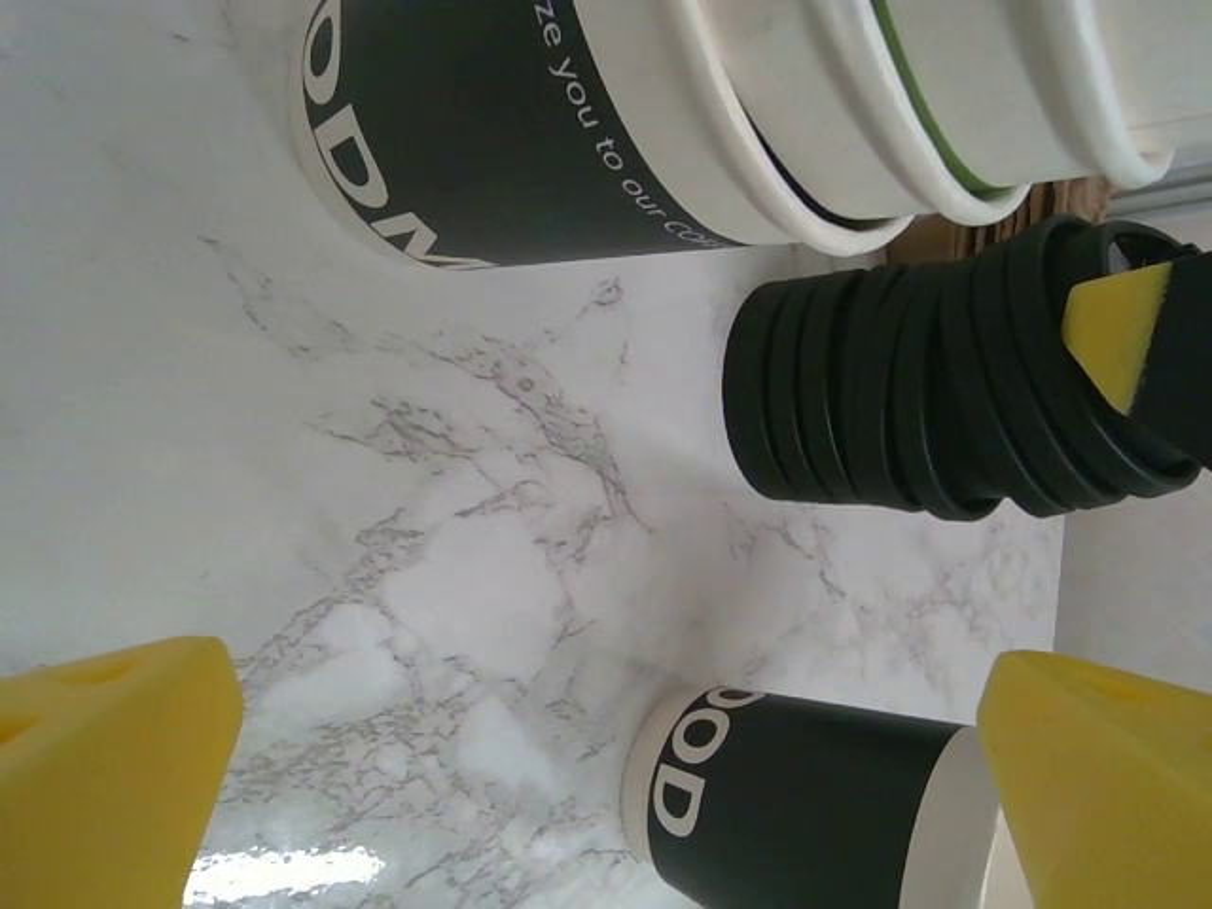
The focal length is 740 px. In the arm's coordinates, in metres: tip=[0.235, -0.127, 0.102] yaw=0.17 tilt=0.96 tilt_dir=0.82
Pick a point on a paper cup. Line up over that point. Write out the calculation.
Paper cup: pixel (764, 800)
Going straight down, the gripper lands at: (283, 588)
Gap right in the picture ≈ 0.108 m
Gap up in the picture ≈ -0.065 m
Picture right, in the arm's axes = (cos(yaw), sin(yaw)) = (cos(0.17), sin(0.17)) = (0.986, 0.169)
Picture up, in the arm's axes = (-sin(yaw), cos(yaw)) = (-0.169, 0.986)
Move = gap right * picture right + gap up * picture up = 0.108 * (0.986, 0.169) + (-0.065) * (-0.169, 0.986) = (0.117, -0.046) m
Goal = tip + move = (0.235, -0.127) + (0.117, -0.046) = (0.352, -0.173) m
Length of the move = sqrt(0.117^2 + (-0.046)^2) = 0.126 m
Already lined up (within 0.02 m)? 0.126 >= 0.02, so no
